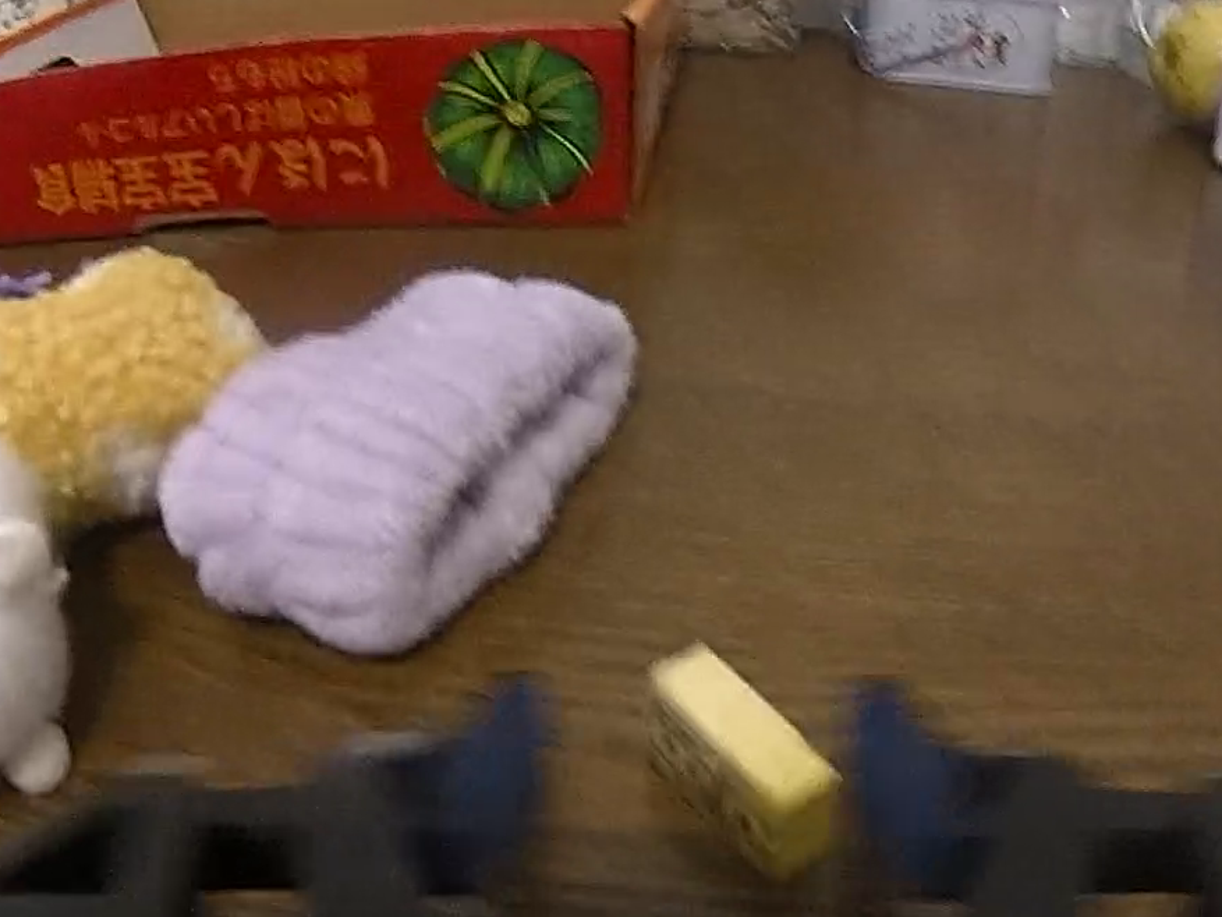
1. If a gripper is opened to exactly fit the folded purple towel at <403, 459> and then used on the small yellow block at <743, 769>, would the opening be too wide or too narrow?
Too wide
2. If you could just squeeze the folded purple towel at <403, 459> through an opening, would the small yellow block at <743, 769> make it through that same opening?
Yes
